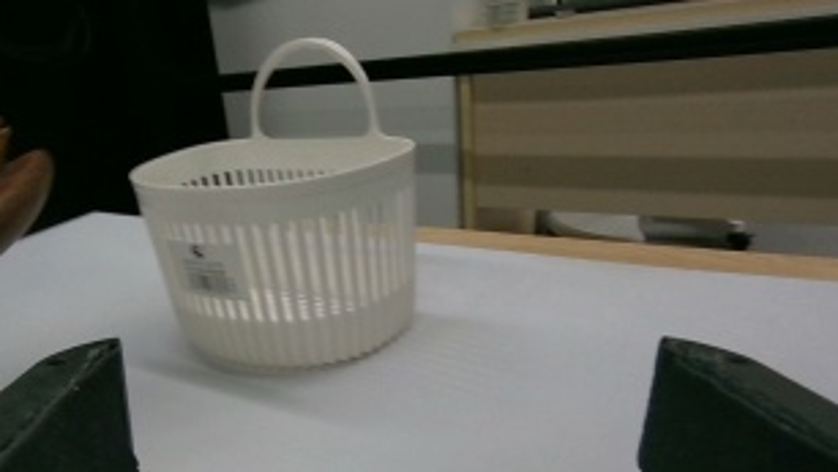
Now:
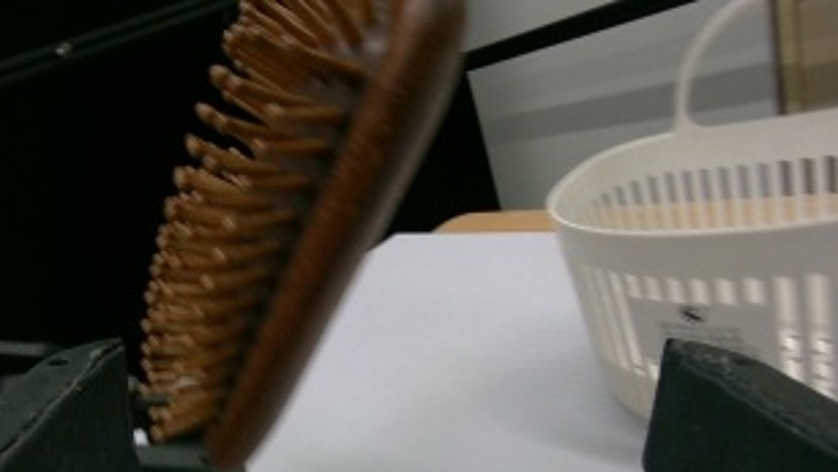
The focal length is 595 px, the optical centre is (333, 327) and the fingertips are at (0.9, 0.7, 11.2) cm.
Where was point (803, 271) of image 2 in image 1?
[250, 222]
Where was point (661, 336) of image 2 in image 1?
[187, 271]
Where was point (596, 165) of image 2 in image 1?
[195, 152]
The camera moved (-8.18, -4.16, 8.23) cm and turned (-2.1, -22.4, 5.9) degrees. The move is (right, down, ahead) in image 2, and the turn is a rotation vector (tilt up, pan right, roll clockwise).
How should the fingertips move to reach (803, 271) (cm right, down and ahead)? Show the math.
Match in image 1: (250, 222)
Lens distortion: small
Corrected for the turn = (250, 222) rotated by (2.1, 22.4, -5.9) degrees = (474, 194)
Shift in x = 474 - 803 = -329 px
Pixels from centre = 474 - 333 = 141 px
Depth = (focal length * move right - pixels from centre * move ahead) / shift = (595 * (-8.18) - 141 * 8.23) / (-329) = (-4867.1 - 1160.43) / (-329) = -6027.53 / (-329) = 18.3 cm
Right of the camera = (x - centre x) * depth / focal length = (803 - 333) * 18.3 / 595 = 14.5 cm
Down from the camera = (y - centre y) * depth / focal length = (271 - 327) * 18.3 / 595 = -1.7 cm
Offset = (right, down, depth) - fingertips = (14.5, -1.7, 18.3) - (0.9, 0.7, 11.2) = (13.6, -2.4, 7.1) cm
Between the fingers? no
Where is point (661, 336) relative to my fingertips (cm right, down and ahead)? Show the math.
Match in image 1: (187, 271)
Lens distortion: small
Corrected for the turn = (187, 271) rotated by (2.1, 22.4, -5.9) degrees = (417, 253)
Shift in x = 417 - 661 = -244 px
Pixels from centre = 417 - 333 = 84 px
Depth = (focal length * move right - pixels from centre * move ahead) / shift = (595 * (-8.18) - 84 * 8.23) / (-244) = (-4867.1 - 691.32) / (-244) = -5558.42 / (-244) = 22.8 cm
Right of the camera = (x - centre x) * depth / focal length = (661 - 333) * 22.8 / 595 = 12.6 cm
Down from the camera = (y - centre y) * depth / focal length = (336 - 327) * 22.8 / 595 = 0.3 cm
Offset = (right, down, depth) - fingertips = (12.6, 0.3, 22.8) - (0.9, 0.7, 11.2) = (11.7, -0.4, 11.6) cm
Between the fingers? no
